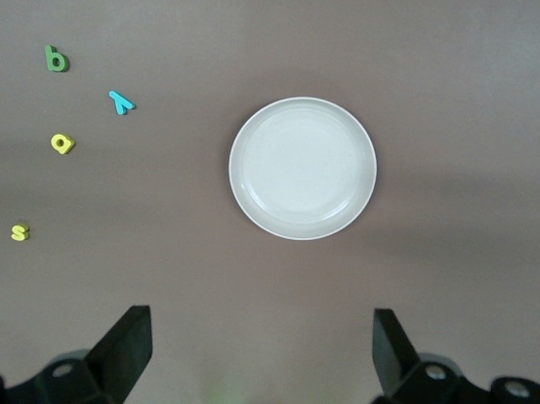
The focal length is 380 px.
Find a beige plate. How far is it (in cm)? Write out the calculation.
Location: (304, 168)
Edges: (228, 168), (377, 168)
Size in pixels = 377 - 228 = 149 px
True size ~ 20.0 cm
Distance from the camera = focal length * true size / size in pixels = 380 * 20.0 / 149 = 51.0 cm
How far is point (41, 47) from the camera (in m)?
0.501
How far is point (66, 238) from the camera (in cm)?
57.3
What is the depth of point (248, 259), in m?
0.571
